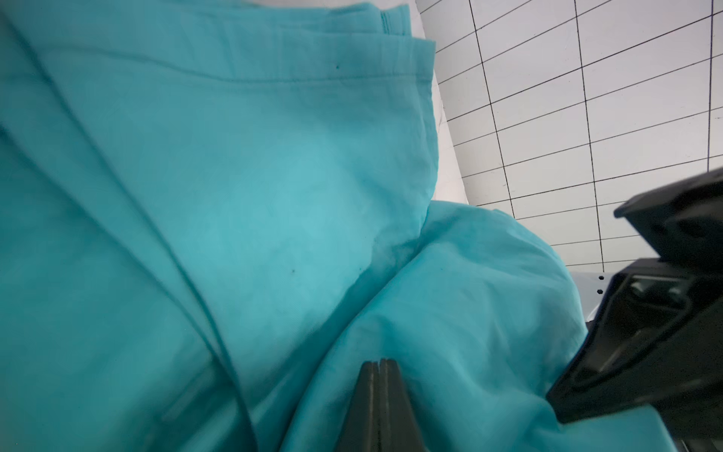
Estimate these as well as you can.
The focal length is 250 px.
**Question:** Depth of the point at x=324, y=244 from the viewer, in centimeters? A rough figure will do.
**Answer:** From where the picture was taken, the point at x=324, y=244 is about 11cm away.

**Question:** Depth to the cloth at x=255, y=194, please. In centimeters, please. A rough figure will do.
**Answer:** The depth of the cloth at x=255, y=194 is 8cm.

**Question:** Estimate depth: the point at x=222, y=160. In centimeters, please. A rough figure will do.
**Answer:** From the viewpoint of this photo, the point at x=222, y=160 is 8cm away.

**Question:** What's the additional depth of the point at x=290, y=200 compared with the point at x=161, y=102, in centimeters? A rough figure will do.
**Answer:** The depth of the point at x=290, y=200 exceeds that of the point at x=161, y=102 by 3cm.

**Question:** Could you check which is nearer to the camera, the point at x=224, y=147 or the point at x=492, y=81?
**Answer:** Of the point at x=492, y=81 and the point at x=224, y=147, the one nearer the lens is the point at x=224, y=147.

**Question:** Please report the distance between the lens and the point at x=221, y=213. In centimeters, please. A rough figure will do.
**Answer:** From where the picture was taken, the point at x=221, y=213 is about 7cm away.

